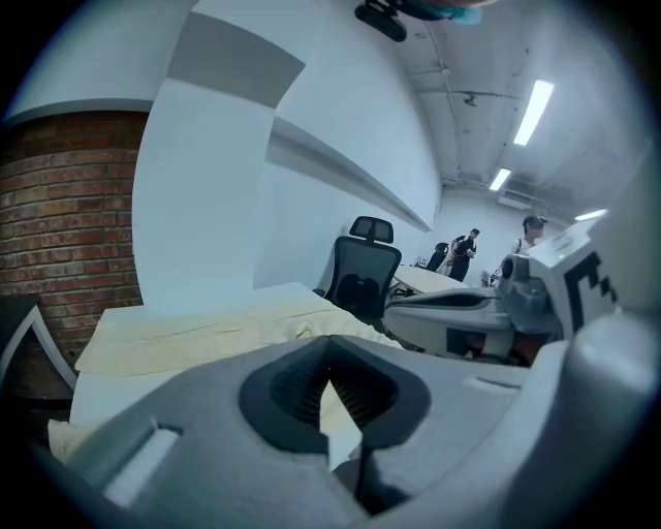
Question: what is distance of the pants at (x=208, y=336) to the camera
Answer: 0.315 metres

Question: How far is pixel (x=377, y=213) from me, looking through this camera?
Answer: 1.525 metres

Question: Along the viewing direction, how far away is pixel (x=213, y=160)?
Answer: 0.368 metres

Question: How much greater is the camera distance to pixel (x=426, y=143) than to pixel (x=421, y=300)?
Answer: 1.669 metres

Question: What is the distance between pixel (x=421, y=300) and the pants at (x=208, y=336), measured point to point?
Answer: 0.465 metres

Question: For this image, is pixel (x=373, y=158) less than 0.59 metres away from the camera?
Answer: no

Question: the depth at pixel (x=403, y=178)?
Answer: 1.464 metres

